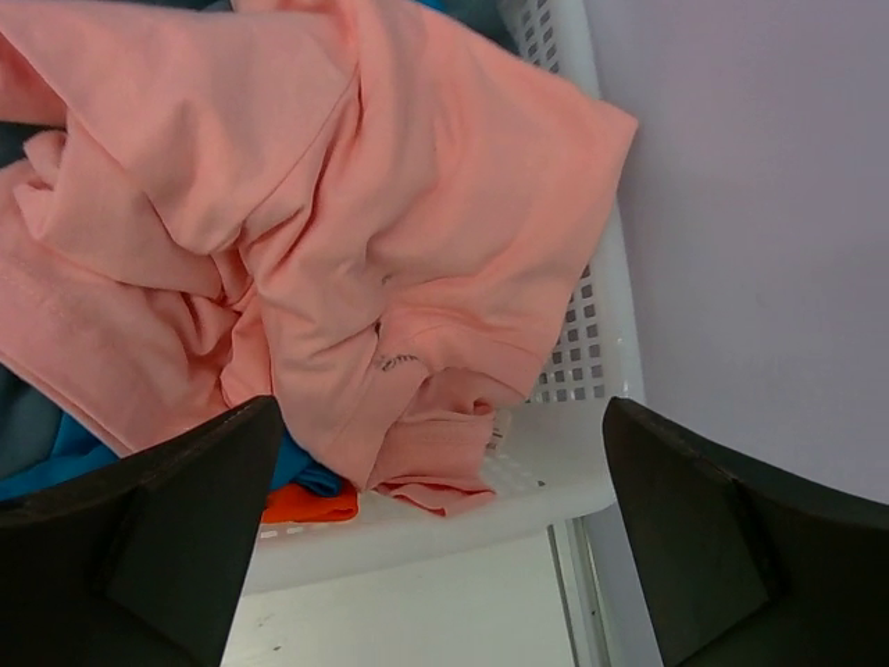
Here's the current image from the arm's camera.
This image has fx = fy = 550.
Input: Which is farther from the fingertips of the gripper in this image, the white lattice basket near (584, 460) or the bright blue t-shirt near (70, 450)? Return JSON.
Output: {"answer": "white lattice basket"}
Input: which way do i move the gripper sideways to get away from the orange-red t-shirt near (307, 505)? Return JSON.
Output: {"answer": "right"}
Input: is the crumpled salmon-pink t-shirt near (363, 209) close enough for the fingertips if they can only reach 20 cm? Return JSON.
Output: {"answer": true}
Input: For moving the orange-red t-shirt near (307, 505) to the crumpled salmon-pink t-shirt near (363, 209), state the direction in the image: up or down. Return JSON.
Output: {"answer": "up"}
